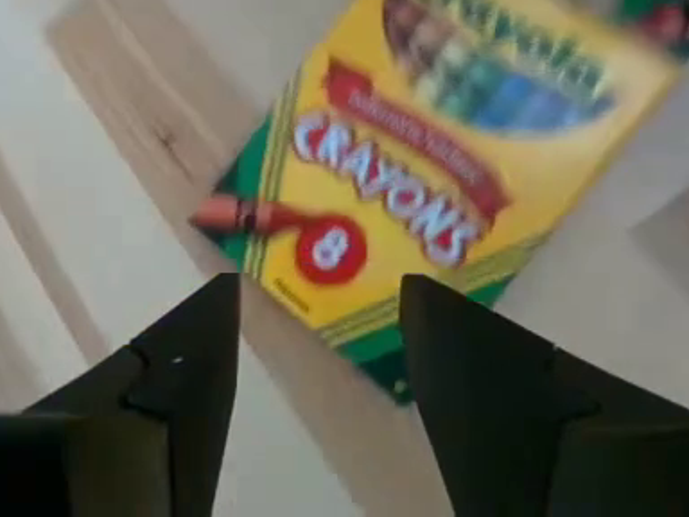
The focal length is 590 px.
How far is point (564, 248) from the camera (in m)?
0.138
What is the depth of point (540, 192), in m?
0.139
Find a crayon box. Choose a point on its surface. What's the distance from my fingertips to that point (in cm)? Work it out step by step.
Where the fingertips would meet: at (323, 295), depth ~ 10.9 cm
Crayon box: at (470, 94), depth ~ 14.5 cm
Forward = object depth - fingertip depth = 14.5 - 10.9 = 3.6 cm
Right of the fingertips ~ 4.0 cm
Down from the fingertips ~ -4.4 cm
Distance = sqrt(forward**2 + right**2 + down**2) = sqrt(3.6**2 + 4.0**2 + (-4.4)**2) = 7.0 cm
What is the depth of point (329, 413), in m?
0.148
